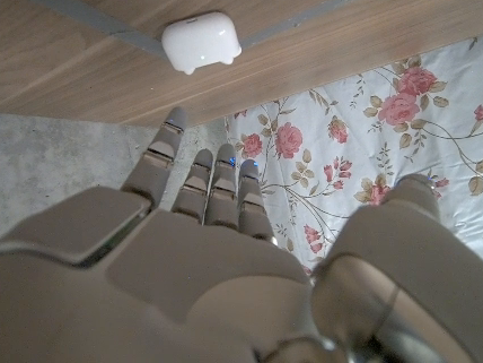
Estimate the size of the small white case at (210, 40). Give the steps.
Actual size ~ 5.7 cm
Opposite edges: (166, 52), (235, 34)
Size in the image = sqrt((235 - 166)**2 + (52 - 34)**2) = 71 px
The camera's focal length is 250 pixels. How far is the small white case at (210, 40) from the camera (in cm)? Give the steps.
Distance from the camera = focal length * actual size / size in the image = 250 * 5.7 / 71 = 20.1 cm
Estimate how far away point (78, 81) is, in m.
0.256
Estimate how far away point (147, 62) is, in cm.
24.6
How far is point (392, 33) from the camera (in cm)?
29.7
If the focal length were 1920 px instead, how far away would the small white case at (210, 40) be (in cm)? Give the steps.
Distance from the camera = focal length * actual size / size in the image = 1920 * 5.7 / 71 = 154.1 cm
